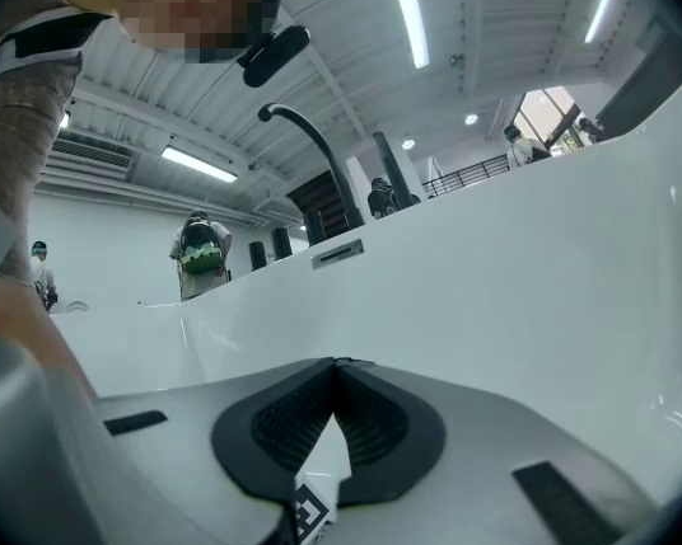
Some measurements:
Q1. Any idea how far the spot at pixel (x=340, y=253) is from pixel (x=309, y=88)? (in cm)
A1. ~261.3 centimeters.

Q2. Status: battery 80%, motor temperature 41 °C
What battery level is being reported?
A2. 80%

Q3. How far is the spot at pixel (x=340, y=253) from me, looking through this camera? (in cm)
A3. ~36.0 centimeters.

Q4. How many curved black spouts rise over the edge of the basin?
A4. There is one curved black spout.

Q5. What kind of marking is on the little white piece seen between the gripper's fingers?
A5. A black-and-white square marker pattern

Q6. Tell me the distance between pixel (x=489, y=202) and pixel (x=358, y=271). (in cm)
A6. ~24.9 centimeters.

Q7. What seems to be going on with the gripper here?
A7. The gripper is being held down inside a glossy white basin, perhaps to pick up or place something there.

Q8. Can you tell how far pixel (x=201, y=170) is from the camera? (in cm)
A8. ~206.4 centimeters.

